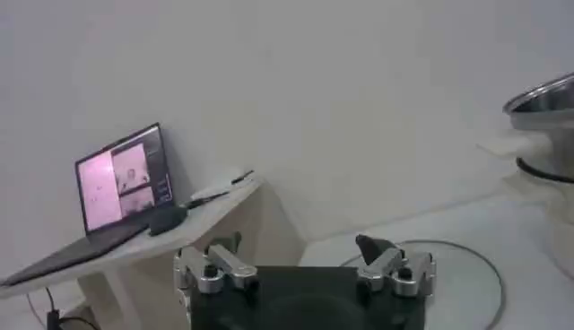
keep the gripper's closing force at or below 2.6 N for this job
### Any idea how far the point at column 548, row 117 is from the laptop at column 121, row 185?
98.6 centimetres.

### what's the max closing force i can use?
2.6 N

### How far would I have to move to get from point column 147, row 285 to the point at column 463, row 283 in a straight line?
100.2 centimetres.

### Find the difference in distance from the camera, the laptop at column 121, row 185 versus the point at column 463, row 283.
46.7 centimetres.

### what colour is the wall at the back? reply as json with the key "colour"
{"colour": "white"}

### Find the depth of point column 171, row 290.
101.4 centimetres.

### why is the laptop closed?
it's not closed, the laptop is open with its screen on.

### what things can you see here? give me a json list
["laptop", "computer mouse", "shelf", "metal bowl-like container", "cables", "wall", "gripper"]

